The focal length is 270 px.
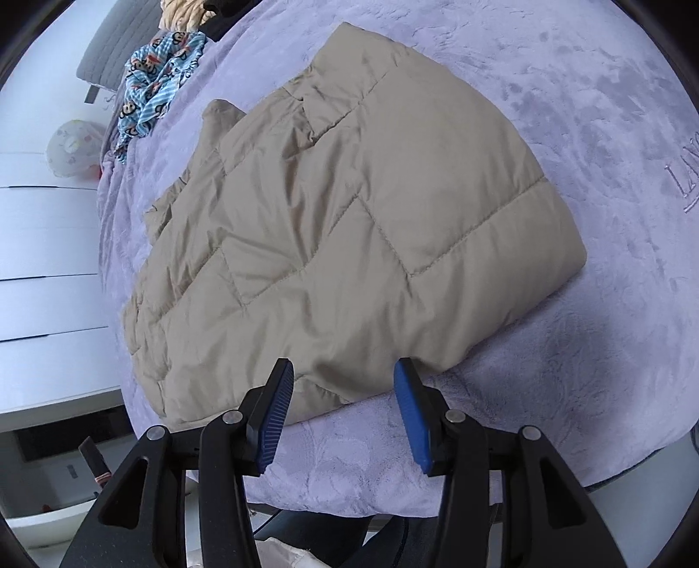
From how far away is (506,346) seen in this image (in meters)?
0.137

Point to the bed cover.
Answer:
(612,109)

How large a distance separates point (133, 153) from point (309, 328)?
2.907 feet

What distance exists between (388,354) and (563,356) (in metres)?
0.109

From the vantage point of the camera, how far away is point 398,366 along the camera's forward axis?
113 millimetres

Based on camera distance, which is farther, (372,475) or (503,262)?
(372,475)

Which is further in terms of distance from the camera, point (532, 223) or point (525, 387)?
point (525, 387)

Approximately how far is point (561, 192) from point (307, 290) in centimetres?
18.0

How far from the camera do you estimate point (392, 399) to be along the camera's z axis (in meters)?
0.170

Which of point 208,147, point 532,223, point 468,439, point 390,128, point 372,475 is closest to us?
point 468,439

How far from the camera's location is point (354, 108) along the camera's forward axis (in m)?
0.137

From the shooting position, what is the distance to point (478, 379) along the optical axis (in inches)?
5.69

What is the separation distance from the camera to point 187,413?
23.9cm

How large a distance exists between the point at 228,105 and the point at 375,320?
277mm

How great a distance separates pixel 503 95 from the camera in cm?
13.9

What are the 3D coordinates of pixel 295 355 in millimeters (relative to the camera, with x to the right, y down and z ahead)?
(-27, 32, 148)

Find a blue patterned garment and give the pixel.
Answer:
(160,83)

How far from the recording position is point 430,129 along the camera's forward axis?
0.363ft

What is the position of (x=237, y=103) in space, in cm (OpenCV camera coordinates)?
(-15.8, -29.2, 30.0)
